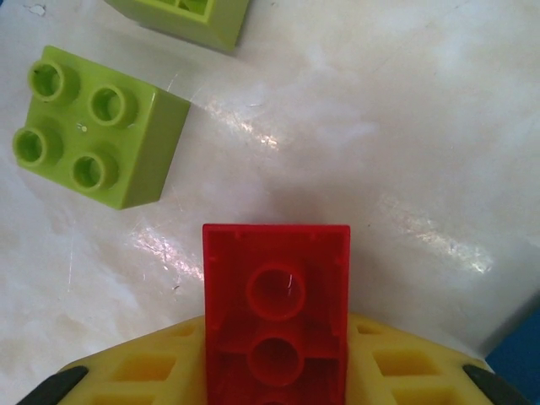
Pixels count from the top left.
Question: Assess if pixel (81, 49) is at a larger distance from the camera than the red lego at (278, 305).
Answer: Yep

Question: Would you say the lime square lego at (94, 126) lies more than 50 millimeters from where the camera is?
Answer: Yep

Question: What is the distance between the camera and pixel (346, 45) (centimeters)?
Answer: Roughly 8.6 centimeters

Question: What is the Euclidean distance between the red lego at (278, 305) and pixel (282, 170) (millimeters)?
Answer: Roughly 37 millimeters

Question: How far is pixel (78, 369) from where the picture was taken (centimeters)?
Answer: Roughly 6.2 centimeters

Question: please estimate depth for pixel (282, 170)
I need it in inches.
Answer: Roughly 3.6 inches

